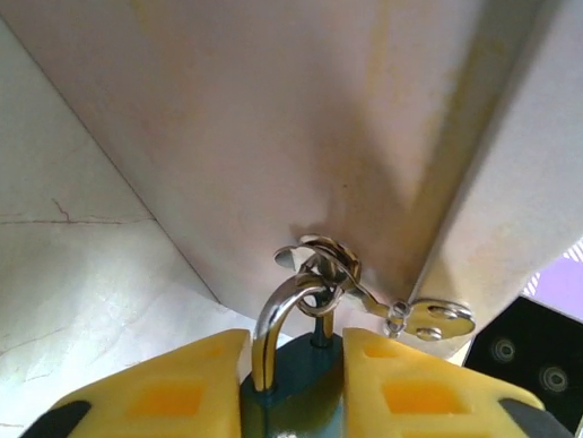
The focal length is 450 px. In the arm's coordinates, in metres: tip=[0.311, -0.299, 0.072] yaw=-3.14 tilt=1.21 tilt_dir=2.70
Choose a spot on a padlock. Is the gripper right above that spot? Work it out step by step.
Padlock: at (290, 395)
Where the gripper would land: (86, 266)
Offset right in the image ≈ -0.011 m (measured in the arm's xy plane; from this camera angle, the point appears right of the landing spot)
Offset up in the image ≈ 0.011 m (measured in the arm's xy plane; from this camera angle, the point appears below the landing spot)
Image right, in the arm's axes = (cos(yaw), sin(yaw)) = (cos(-3.14), sin(-3.14)) = (-1.000, -0.002)
Image up, in the arm's axes = (-sin(yaw), cos(yaw)) = (0.002, -1.000)
Move = offset right × image right + offset up × image up = -0.011 × (-1.000, -0.002) + 0.011 × (0.002, -1.000) = (0.011, -0.011) m
New position = tip + move = (0.311, -0.299) + (0.011, -0.011) = (0.322, -0.310) m
Distance to move = √(0.011² + (-0.011)²) = 0.016 m
Lined up (within 0.02 m)? 0.016 < 0.02, so yes
